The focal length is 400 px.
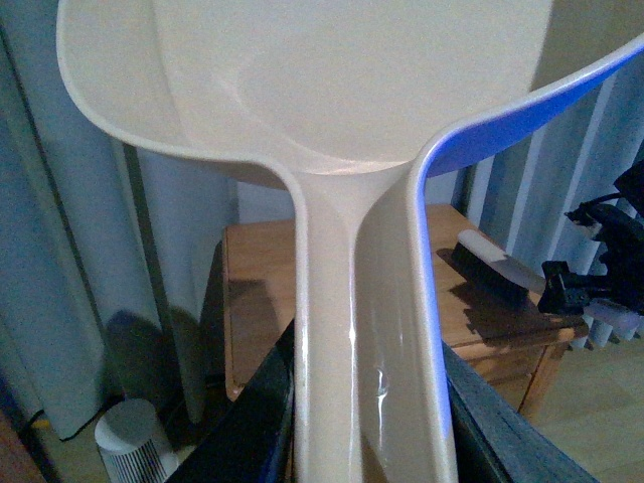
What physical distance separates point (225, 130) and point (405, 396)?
0.495 ft

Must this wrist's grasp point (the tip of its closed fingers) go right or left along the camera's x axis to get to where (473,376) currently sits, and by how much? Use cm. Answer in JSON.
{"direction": "right", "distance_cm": 2.1}

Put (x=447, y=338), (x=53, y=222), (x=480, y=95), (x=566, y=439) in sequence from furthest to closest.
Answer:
1. (x=566, y=439)
2. (x=53, y=222)
3. (x=447, y=338)
4. (x=480, y=95)

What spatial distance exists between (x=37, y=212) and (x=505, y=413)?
2.623ft

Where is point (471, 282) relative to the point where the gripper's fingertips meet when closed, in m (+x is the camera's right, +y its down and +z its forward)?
(0.230, 0.035, 0.536)

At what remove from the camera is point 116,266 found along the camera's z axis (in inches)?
28.49

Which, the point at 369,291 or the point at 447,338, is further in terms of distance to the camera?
the point at 447,338

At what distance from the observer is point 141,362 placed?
83.7cm

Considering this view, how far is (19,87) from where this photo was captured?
58.9 cm

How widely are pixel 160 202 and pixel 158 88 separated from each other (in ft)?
1.70

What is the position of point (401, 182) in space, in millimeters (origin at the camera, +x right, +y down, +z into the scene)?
(17, -14, 86)

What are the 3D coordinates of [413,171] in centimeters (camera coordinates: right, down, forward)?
(1.9, -1.6, 8.2)

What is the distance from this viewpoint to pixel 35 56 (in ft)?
1.80

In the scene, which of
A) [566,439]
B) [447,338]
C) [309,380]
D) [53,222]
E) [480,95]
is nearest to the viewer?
[309,380]

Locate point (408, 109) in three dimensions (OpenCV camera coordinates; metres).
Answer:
(0.037, -0.059, 0.171)

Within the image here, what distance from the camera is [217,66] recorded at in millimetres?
196

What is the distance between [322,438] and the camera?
0.08m

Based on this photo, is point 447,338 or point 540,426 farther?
point 540,426

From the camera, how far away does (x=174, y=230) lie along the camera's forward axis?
71.0cm

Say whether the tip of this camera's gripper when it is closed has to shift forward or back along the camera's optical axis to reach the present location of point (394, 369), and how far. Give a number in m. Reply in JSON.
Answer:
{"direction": "back", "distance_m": 0.022}

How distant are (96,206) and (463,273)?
616mm

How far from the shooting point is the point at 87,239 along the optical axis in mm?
681

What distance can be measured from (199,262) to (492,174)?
634mm

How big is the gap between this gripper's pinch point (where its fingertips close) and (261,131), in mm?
118

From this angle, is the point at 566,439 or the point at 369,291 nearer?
the point at 369,291

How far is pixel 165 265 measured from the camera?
2.395ft
